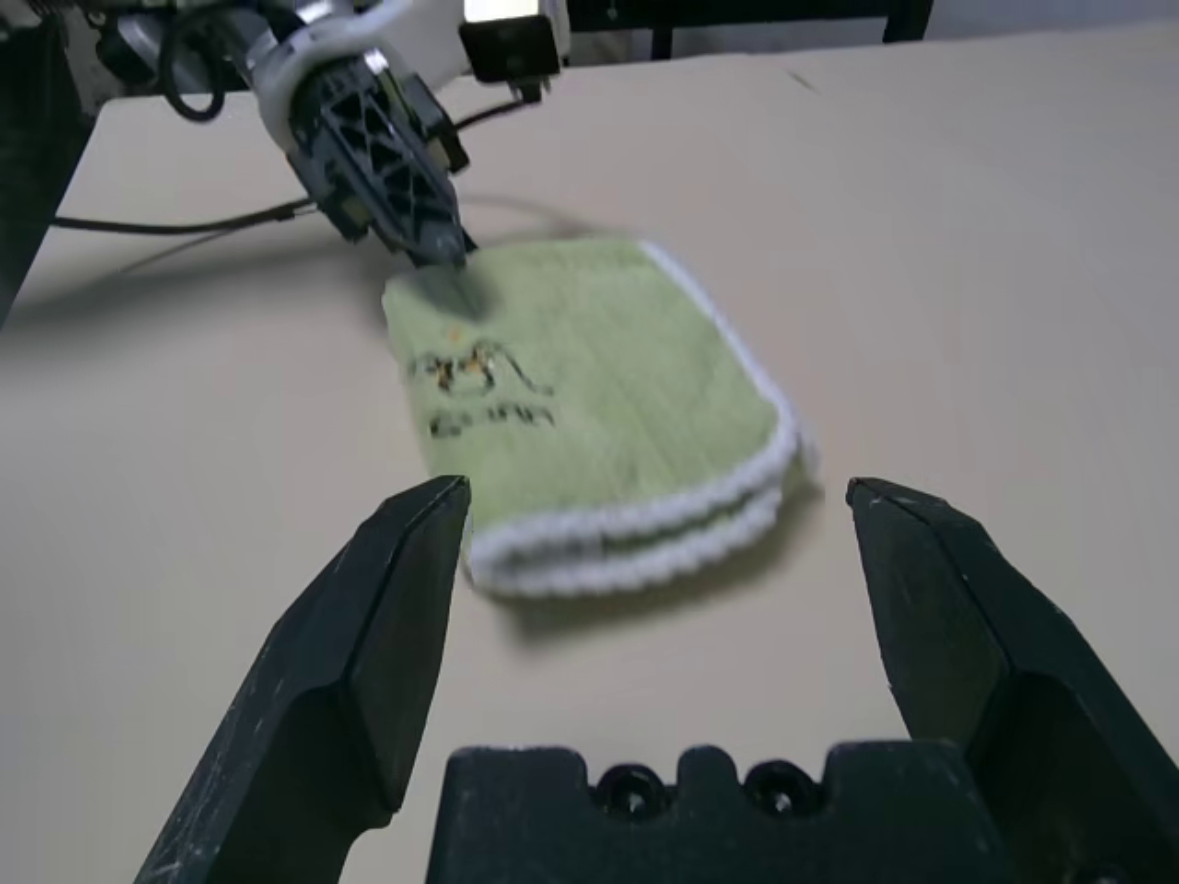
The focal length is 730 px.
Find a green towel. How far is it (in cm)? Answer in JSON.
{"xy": [623, 441], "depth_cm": 23.7}
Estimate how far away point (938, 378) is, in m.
0.307
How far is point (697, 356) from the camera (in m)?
0.272
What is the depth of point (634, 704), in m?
0.192
